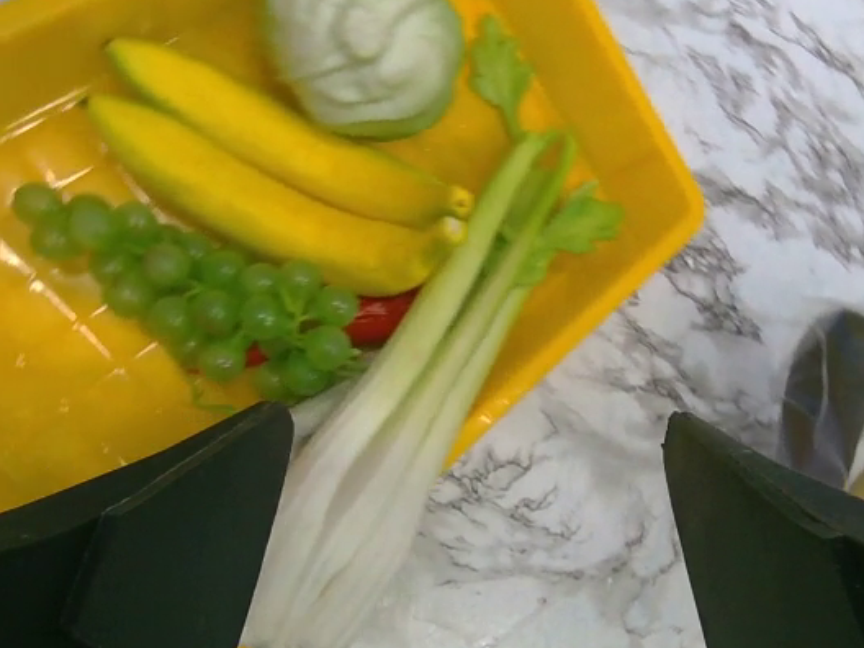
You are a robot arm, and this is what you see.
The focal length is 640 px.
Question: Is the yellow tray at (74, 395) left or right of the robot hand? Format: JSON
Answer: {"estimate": "left"}

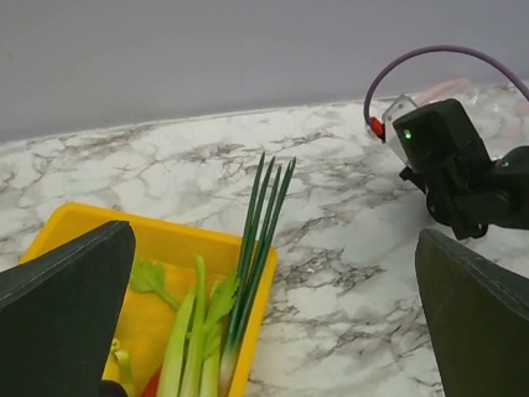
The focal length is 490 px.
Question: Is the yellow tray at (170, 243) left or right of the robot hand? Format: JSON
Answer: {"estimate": "left"}

